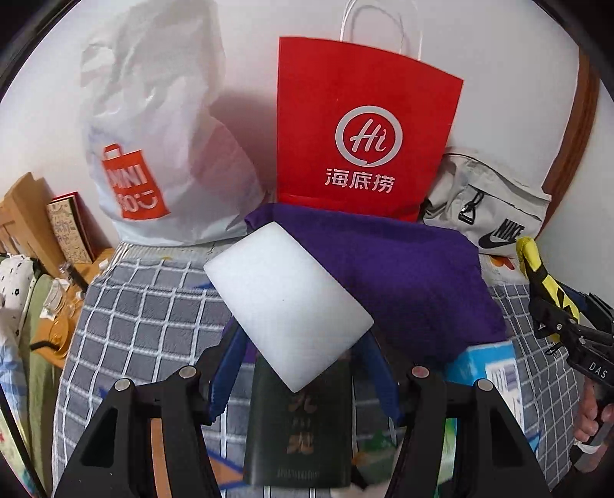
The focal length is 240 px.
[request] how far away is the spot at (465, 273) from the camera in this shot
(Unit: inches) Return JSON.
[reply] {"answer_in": 12}
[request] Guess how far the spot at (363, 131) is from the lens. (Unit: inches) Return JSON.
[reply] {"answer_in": 10}
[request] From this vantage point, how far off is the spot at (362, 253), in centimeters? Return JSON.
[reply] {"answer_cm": 33}
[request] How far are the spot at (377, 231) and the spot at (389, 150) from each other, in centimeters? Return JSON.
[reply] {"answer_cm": 12}
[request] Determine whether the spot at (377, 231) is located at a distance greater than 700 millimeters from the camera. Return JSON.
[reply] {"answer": false}
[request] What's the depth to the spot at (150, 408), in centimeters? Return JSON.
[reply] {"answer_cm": 6}
